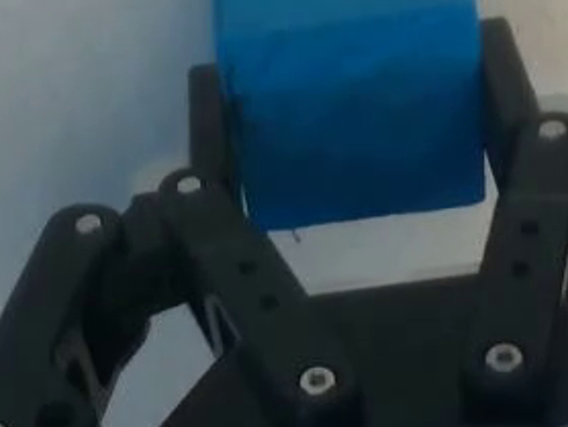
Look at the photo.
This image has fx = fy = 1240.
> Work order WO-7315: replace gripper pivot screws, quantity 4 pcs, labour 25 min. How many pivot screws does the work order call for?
4 pcs
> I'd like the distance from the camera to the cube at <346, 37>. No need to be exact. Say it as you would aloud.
Twenty-three centimetres.
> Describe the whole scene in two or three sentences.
A black robotic gripper with jointed fingers and silver-coloured screws has a blue block-like object between its fingertips. The background is pale and plain, with a bluish tint on the left side. The picture is a little blurry and dim.
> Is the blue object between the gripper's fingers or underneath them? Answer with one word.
Between
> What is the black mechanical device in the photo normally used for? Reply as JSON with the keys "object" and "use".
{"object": "robot gripper", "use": "grasping and holding objects"}
